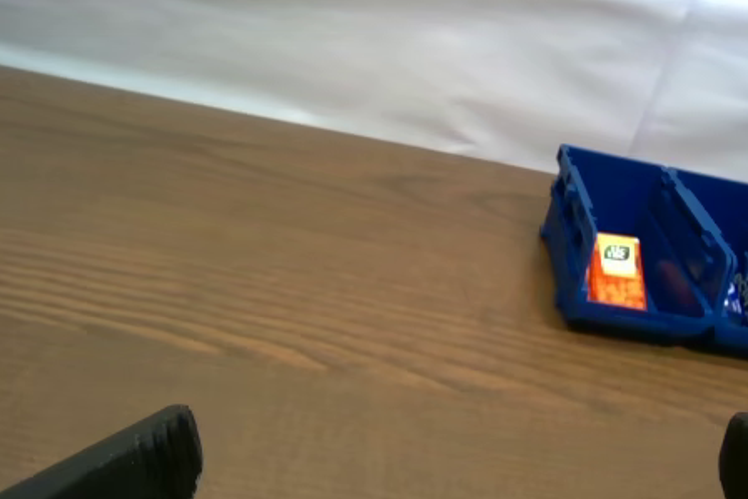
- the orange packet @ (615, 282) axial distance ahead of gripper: 27 cm.
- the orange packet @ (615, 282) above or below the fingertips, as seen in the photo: Above.
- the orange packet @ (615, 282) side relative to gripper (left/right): Right.
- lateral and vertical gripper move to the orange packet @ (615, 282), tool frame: 10 cm right, then 12 cm down.
